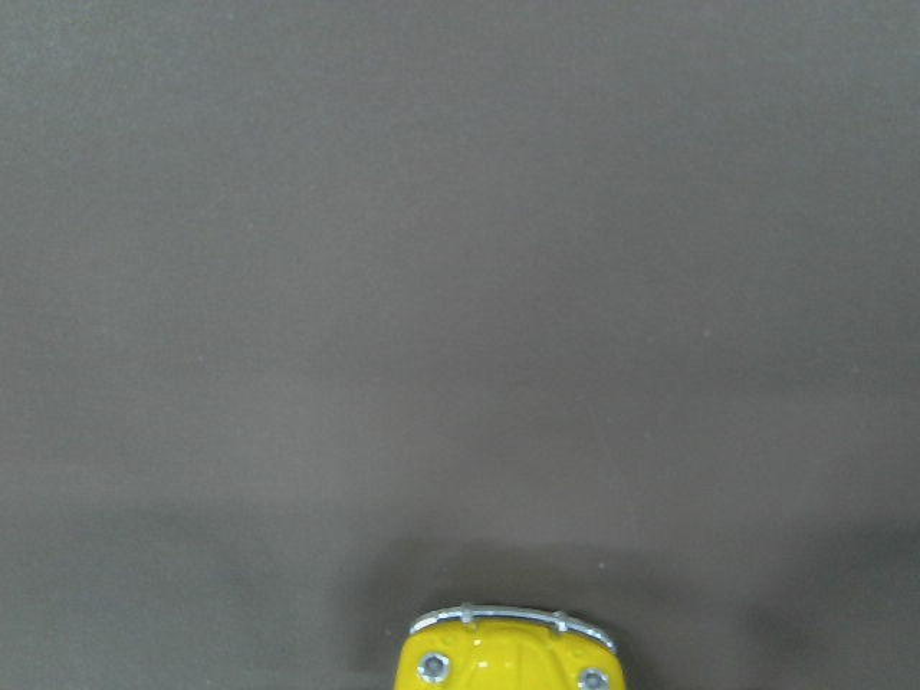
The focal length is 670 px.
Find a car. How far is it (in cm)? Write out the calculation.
Location: (462, 647)
Edge pixels: (403, 646), (615, 646)
Size in the image = 615 - 403 = 212 px
Real size ≈ 4.5 cm
Depth = focal length · real size / size in the image = 670 · 4.5 / 212 = 14.2 cm
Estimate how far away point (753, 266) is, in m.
0.134
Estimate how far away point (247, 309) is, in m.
0.138
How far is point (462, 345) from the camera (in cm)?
13.8
